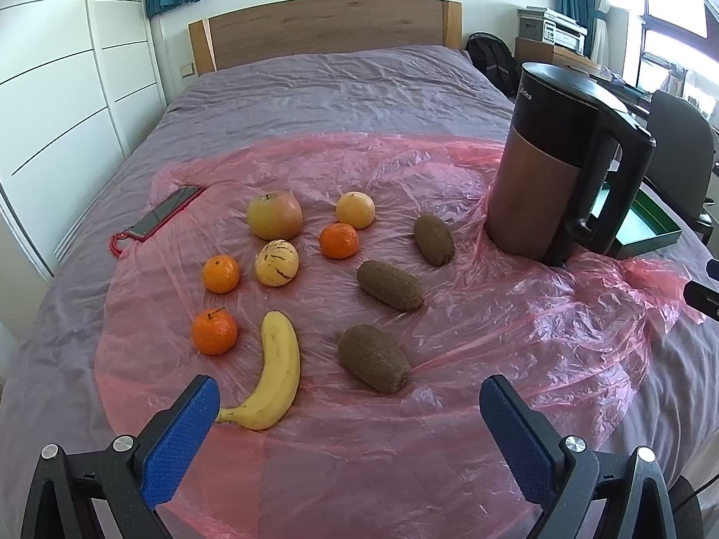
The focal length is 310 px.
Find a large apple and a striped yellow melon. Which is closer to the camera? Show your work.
Large apple: at (272, 214), depth: about 36.9 cm
Striped yellow melon: at (277, 259), depth: about 31.9 cm
Comparison: 31.9 < 36.9
Closer: striped yellow melon
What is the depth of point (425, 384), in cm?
23.7
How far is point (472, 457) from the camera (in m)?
0.188
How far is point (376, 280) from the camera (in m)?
0.304
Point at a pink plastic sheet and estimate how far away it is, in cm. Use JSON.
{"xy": [366, 488], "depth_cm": 18.1}
